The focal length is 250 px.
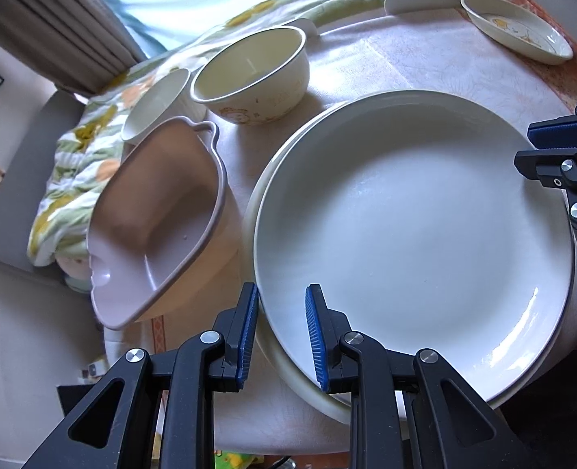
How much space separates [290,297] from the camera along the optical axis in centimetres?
13.5

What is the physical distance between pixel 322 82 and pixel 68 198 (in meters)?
1.044

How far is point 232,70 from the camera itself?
0.812 feet

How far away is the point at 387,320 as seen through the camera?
0.133 metres

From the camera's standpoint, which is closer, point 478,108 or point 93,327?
point 478,108

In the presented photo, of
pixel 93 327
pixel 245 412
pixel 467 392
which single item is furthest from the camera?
pixel 93 327

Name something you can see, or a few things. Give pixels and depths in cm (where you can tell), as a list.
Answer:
- small duck-print plate (519,27)
- small white bowl (155,100): 29.7 cm
- pink heart-shaped dish (155,222): 25.7 cm
- cream bowl (249,76): 26.3 cm
- large white plate (413,238): 14.6 cm

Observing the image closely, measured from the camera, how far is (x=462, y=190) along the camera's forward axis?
139mm

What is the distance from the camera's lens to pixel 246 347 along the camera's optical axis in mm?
80

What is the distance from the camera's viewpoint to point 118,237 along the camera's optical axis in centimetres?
23.1

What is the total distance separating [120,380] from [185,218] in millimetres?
209

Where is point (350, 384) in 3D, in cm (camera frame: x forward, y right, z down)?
(6.5, 1.9, 4.6)

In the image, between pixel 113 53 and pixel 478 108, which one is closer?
pixel 478 108

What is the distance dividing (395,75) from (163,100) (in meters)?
0.316

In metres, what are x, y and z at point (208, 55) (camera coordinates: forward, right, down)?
(0.792, -0.325, -0.734)

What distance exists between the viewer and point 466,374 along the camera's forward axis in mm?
89

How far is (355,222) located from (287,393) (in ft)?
0.428

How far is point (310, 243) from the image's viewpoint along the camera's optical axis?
157 millimetres
